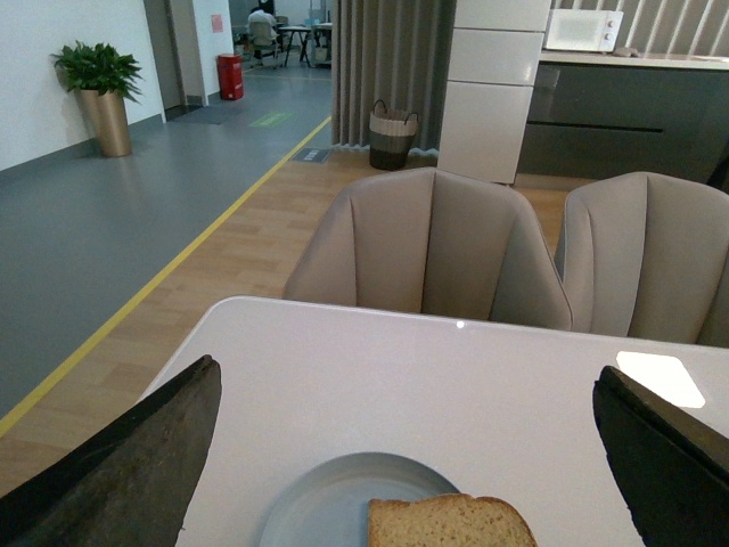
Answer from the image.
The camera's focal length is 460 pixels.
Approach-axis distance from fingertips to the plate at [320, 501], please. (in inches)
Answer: Roughly 7.7 inches.
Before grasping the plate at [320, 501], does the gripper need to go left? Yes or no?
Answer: Yes.
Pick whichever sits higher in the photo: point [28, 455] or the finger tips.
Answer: The finger tips.
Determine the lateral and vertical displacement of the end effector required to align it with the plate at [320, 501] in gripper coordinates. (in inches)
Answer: Left: 2.0 inches; down: 13.3 inches.
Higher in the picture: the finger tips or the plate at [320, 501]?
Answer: The finger tips.
